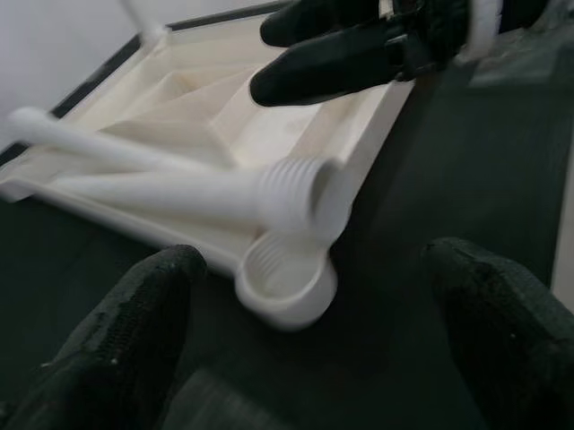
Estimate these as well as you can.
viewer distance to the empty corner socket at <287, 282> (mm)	212
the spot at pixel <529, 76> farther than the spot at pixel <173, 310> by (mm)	218
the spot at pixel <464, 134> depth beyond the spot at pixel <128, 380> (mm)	226
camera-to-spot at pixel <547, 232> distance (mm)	217
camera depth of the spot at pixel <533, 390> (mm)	61
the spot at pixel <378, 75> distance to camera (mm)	152
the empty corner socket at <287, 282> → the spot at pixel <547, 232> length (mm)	157
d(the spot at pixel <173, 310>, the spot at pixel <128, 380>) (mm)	19
